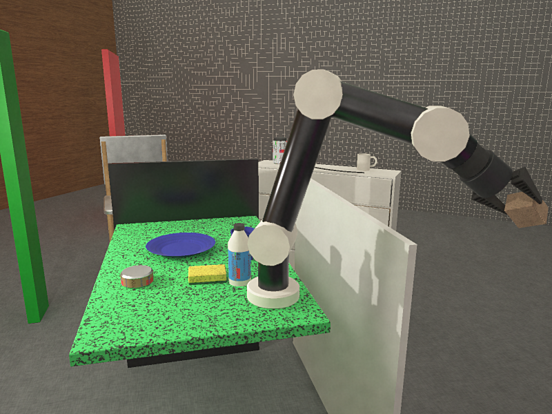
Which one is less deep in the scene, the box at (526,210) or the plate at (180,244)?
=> the box
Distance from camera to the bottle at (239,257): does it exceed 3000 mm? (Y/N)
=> N
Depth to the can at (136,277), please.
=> roughly 1135 mm
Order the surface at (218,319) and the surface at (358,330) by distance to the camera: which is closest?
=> the surface at (218,319)
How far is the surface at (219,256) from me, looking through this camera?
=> roughly 1368 mm
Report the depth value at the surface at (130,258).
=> roughly 1347 mm
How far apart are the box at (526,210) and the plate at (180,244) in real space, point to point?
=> roughly 1019 mm
